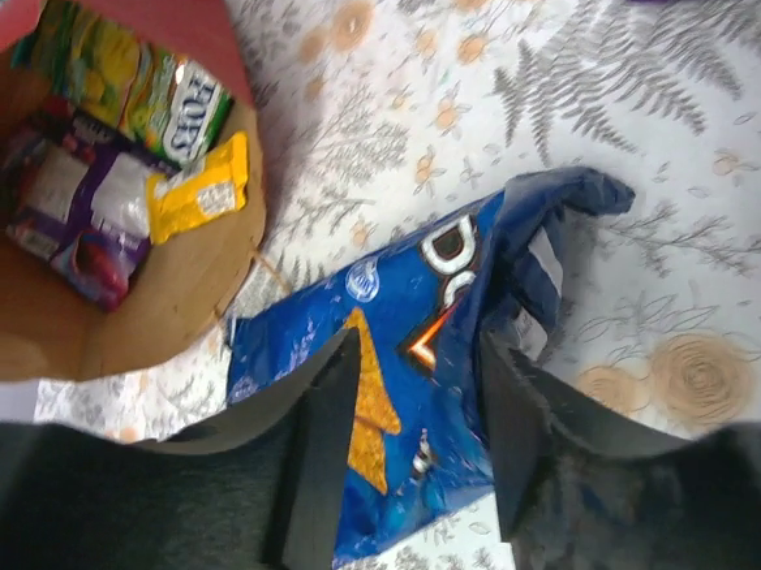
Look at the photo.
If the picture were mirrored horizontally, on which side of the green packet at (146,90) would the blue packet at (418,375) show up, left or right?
left
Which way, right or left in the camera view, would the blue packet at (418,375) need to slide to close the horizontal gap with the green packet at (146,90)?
left
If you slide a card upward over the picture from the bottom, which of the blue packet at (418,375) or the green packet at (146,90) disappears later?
the green packet
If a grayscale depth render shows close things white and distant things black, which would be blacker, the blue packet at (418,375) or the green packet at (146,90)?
the green packet
